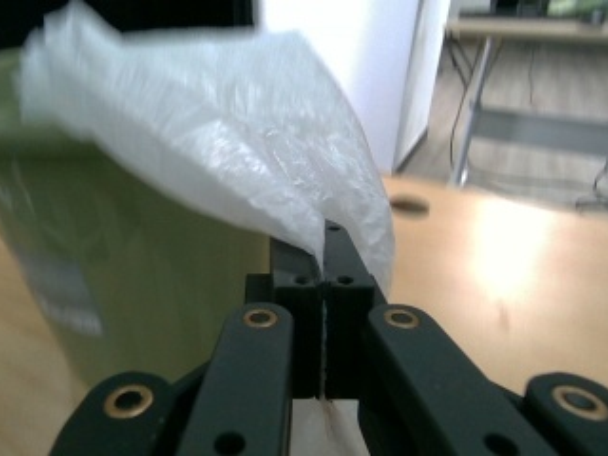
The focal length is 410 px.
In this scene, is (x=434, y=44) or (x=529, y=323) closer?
(x=529, y=323)

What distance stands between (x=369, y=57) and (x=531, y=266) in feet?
5.051

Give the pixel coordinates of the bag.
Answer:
(247, 133)

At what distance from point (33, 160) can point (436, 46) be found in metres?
2.282

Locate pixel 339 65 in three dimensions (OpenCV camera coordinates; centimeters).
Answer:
(14.9, -70.7, 181.3)

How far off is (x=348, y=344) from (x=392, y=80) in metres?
1.851

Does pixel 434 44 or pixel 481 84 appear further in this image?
pixel 434 44

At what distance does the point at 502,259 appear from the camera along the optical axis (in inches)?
16.81

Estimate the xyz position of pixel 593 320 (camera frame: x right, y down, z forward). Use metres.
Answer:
(0.235, 0.075, 0.357)

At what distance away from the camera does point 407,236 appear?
45.8 centimetres

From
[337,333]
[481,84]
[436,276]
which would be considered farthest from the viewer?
[481,84]

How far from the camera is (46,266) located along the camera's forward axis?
183 millimetres

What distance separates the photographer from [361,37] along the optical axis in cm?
172.8

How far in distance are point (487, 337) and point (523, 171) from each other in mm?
2112

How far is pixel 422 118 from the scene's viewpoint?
2.313 meters

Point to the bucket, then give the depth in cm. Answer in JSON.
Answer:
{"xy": [59, 236], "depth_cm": 17.1}

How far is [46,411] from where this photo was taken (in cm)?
25.5

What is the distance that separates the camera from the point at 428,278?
0.395 meters

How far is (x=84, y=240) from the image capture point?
17.3cm
